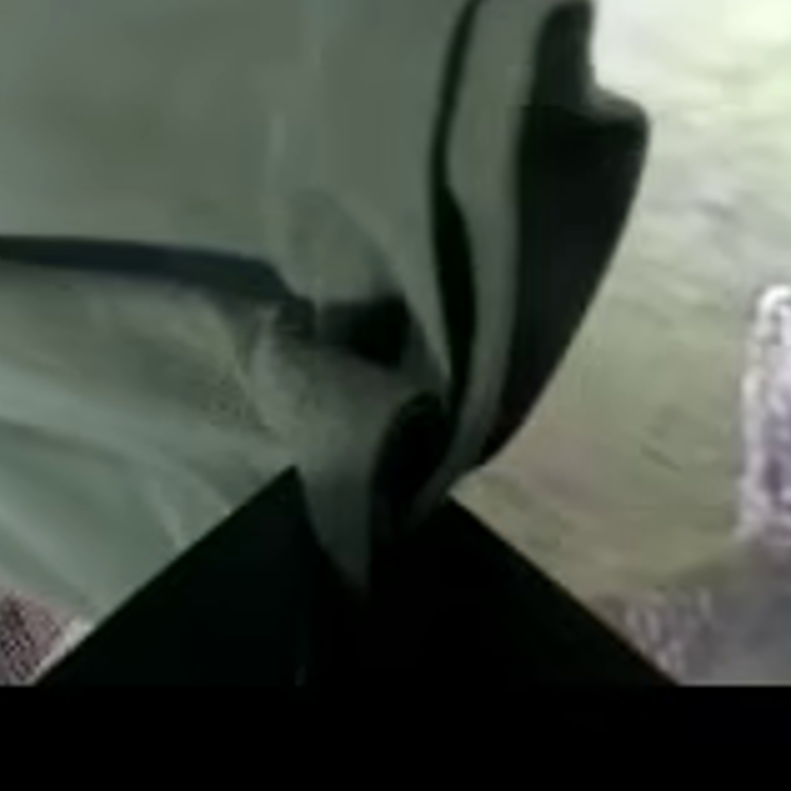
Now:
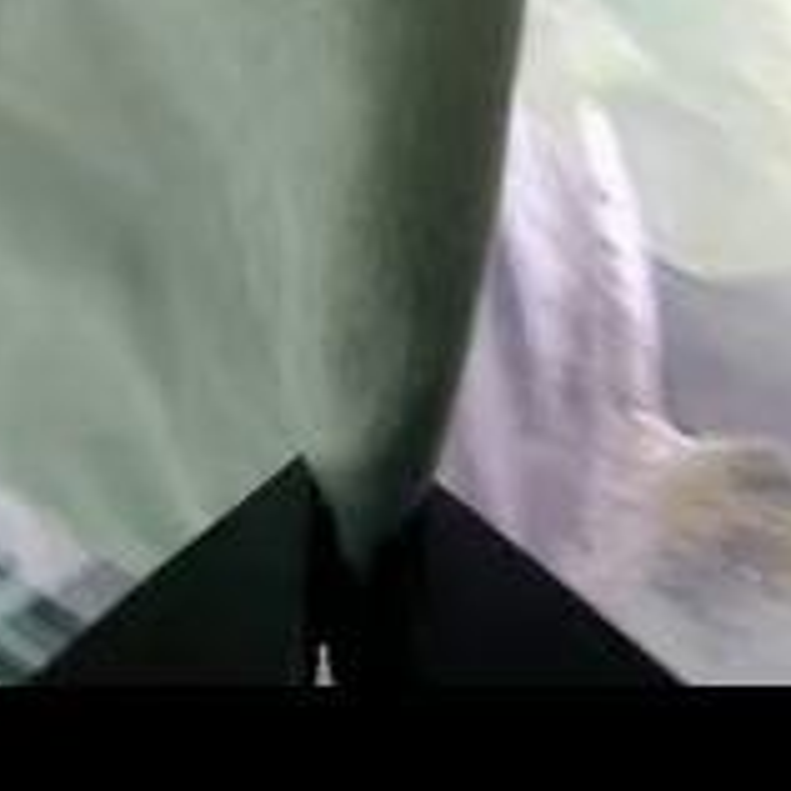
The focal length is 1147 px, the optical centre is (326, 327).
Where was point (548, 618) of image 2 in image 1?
on the gripper
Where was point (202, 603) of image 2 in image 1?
on the gripper
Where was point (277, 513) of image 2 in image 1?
on the gripper
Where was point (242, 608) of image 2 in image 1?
on the gripper
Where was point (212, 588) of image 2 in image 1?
on the gripper
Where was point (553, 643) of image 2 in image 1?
on the gripper
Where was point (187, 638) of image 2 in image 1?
on the gripper
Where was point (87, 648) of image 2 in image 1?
on the gripper
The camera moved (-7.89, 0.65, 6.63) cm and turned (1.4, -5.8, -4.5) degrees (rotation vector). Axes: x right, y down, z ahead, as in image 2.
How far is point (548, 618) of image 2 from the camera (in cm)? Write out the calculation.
Match in image 1: it moves with the camera, so can't triangulate
Depth by eye ≈ 11.0 cm
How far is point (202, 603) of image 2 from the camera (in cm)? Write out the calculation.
Match in image 1: it moves with the camera, so can't triangulate
Depth by eye ≈ 11.3 cm
